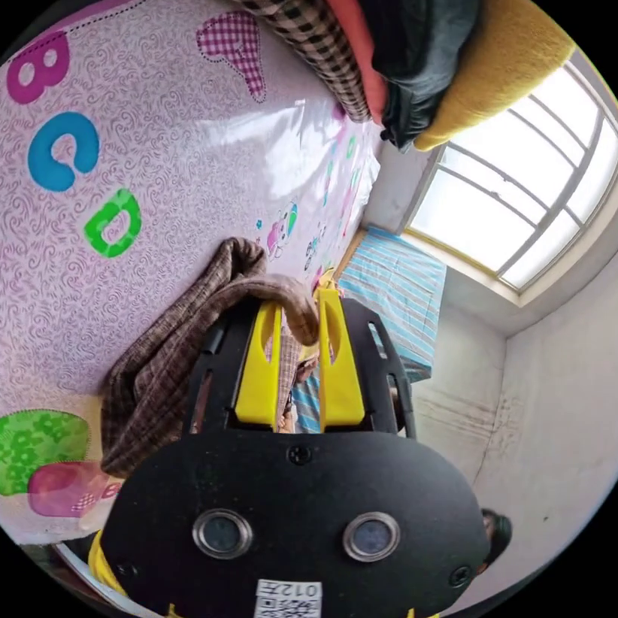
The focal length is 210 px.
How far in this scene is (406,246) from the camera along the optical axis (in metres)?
1.855

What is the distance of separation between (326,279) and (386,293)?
700 millimetres

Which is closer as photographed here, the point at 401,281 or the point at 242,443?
the point at 242,443

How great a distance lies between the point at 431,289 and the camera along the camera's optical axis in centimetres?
168.6

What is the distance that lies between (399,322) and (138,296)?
158.8cm

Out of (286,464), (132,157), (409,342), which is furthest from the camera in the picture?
(409,342)

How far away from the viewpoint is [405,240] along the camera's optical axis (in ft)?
6.321

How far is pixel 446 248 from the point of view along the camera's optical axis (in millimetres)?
1910

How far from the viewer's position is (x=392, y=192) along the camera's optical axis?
61.79 inches

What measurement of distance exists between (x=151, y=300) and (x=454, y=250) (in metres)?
2.485

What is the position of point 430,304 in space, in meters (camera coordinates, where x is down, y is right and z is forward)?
(-0.030, 1.028, 1.625)

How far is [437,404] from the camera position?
1889 mm

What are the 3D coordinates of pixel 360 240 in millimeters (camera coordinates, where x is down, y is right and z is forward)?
(-621, 475, 1829)

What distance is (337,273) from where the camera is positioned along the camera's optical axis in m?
1.641

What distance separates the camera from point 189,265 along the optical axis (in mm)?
222

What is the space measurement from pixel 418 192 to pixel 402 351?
4.235 feet

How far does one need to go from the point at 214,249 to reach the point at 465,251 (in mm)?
2508

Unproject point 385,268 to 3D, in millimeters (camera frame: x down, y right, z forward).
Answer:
(-341, 650, 1705)

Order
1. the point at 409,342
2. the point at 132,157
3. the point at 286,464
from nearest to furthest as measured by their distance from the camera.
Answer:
the point at 286,464 → the point at 132,157 → the point at 409,342

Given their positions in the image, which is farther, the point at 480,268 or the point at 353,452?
the point at 480,268

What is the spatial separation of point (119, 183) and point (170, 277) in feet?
0.383

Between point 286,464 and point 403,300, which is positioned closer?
point 286,464

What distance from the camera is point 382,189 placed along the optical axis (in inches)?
62.17
